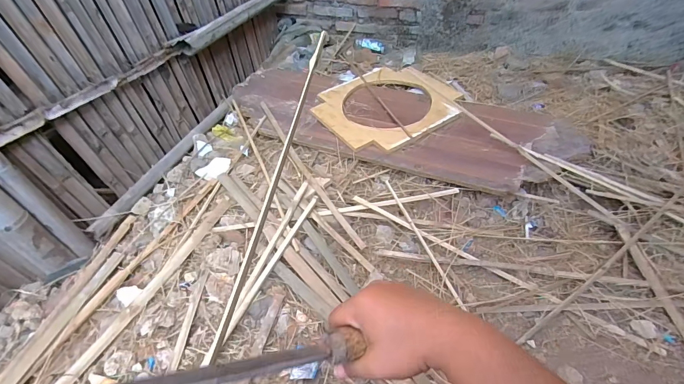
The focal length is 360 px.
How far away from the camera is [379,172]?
3.772 ft

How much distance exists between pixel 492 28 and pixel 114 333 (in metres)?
1.697

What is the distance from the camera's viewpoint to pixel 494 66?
1472 millimetres

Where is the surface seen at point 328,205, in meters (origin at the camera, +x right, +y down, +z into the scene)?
(-0.041, 0.039, 1.054)

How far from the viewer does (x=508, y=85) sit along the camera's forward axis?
1385 mm

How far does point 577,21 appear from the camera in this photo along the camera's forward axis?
1416mm

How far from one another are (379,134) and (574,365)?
804mm

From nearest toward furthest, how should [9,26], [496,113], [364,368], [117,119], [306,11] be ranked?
[364,368]
[9,26]
[117,119]
[496,113]
[306,11]

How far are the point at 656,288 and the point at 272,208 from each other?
0.975 meters

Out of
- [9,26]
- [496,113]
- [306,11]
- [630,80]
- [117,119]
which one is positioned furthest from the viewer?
[306,11]

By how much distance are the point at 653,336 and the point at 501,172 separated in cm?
50.5

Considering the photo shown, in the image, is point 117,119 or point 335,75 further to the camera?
point 335,75

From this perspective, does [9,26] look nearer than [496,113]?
Yes

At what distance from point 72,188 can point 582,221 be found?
1420 millimetres

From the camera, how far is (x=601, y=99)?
50.11 inches

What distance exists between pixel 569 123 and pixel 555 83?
31.4 cm

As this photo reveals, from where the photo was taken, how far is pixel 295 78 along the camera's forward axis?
151.8 centimetres

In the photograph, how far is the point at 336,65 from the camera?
1.611 meters

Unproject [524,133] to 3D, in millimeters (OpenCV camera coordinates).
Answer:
(590, -190, 1155)

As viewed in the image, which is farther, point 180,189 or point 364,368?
point 180,189

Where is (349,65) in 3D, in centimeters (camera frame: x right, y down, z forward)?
(3.6, -57.1, 160.5)

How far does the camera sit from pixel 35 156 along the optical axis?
0.881m

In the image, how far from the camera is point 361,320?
33.5 centimetres
